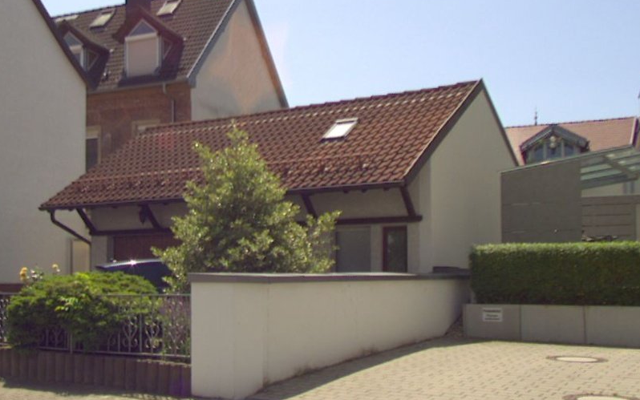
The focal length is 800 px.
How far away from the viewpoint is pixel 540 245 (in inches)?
569

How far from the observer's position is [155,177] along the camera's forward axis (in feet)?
58.2

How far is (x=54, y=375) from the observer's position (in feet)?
32.3

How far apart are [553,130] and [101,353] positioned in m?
44.3

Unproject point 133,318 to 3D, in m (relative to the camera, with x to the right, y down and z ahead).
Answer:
(-2.30, 1.43, 9.67)

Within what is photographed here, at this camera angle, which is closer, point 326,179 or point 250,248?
point 250,248

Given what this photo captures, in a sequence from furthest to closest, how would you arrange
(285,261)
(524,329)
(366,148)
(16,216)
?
(16,216), (366,148), (524,329), (285,261)

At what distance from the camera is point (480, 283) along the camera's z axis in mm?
14865

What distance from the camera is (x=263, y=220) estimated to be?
473 inches

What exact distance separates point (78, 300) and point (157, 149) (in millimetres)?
11003

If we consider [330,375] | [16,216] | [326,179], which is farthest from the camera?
[16,216]

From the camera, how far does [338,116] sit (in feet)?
61.7

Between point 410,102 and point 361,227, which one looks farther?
point 410,102

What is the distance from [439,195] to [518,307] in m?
2.86

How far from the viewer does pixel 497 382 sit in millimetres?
9290

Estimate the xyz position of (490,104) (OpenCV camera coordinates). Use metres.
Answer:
(3.69, -2.05, 19.22)

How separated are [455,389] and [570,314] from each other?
17.9 feet

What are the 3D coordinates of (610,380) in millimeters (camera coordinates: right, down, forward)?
(3193, 1989, 9673)

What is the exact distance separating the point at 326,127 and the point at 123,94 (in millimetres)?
13554

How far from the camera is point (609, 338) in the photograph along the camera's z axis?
13.7 m

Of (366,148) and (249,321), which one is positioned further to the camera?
(366,148)

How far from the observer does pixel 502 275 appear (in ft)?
48.2

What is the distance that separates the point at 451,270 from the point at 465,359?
5.15 meters
